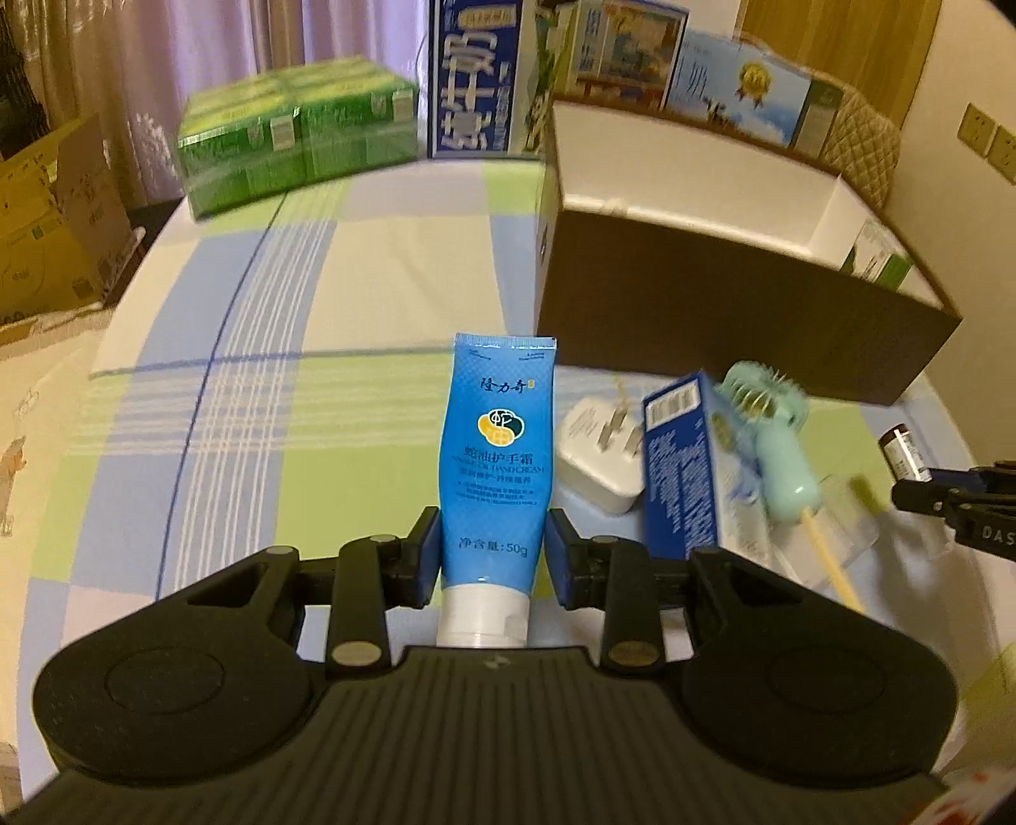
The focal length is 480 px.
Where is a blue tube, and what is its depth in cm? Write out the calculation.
Location: (495, 471)
Edges: (439, 489), (550, 493)
Apparent size = √((550 - 439)² + (493 - 489)²) = 111 px
Actual size ≈ 3.8 cm
Depth = focal length × actual size / apparent size = 480 × 3.8 / 111 = 16.4 cm
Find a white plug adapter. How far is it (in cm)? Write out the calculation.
Location: (597, 445)
Edges: (577, 492), (631, 412)
Apparent size = √((631 - 577)² + (492 - 412)²) = 97 px
Actual size ≈ 5.4 cm
Depth = focal length × actual size / apparent size = 480 × 5.4 / 97 = 26.7 cm
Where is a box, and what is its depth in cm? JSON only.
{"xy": [689, 244], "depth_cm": 23.3}
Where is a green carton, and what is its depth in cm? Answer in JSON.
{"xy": [252, 138], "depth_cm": 36.9}
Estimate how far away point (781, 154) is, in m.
0.381
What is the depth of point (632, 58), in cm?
40.8
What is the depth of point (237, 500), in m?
0.240
